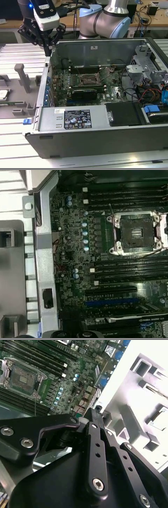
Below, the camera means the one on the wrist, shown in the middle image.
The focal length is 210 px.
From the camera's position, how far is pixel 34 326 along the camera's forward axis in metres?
0.37

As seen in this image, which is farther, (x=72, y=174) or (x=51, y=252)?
(x=72, y=174)

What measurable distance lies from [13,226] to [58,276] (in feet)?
0.39

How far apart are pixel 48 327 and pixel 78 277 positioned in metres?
0.15

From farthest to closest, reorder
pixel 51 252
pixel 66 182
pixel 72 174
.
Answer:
1. pixel 66 182
2. pixel 72 174
3. pixel 51 252

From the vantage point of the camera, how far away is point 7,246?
347 mm

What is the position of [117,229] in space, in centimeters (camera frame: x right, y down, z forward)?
(5.7, -4.3, 36.8)

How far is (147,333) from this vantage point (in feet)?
1.25

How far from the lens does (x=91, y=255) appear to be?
36.5 cm

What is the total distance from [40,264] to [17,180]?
227 mm

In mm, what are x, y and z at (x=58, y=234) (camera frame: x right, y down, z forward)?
(-42, -31, 328)

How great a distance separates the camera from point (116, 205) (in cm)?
36.8

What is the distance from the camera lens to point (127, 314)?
0.31 m

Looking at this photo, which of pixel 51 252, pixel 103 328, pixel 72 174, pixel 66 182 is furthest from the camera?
pixel 103 328

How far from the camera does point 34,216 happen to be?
0.22 meters

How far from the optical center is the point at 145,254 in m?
0.38

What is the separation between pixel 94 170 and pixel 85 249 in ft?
0.41

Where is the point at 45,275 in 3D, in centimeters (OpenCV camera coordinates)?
(-3.8, 2.1, 20.4)

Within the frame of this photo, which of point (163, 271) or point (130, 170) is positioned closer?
point (130, 170)

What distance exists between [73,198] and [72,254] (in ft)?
0.32

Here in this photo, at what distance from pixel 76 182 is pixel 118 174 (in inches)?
2.69

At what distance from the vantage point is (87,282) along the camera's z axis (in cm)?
36.4

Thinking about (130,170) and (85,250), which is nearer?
(130,170)
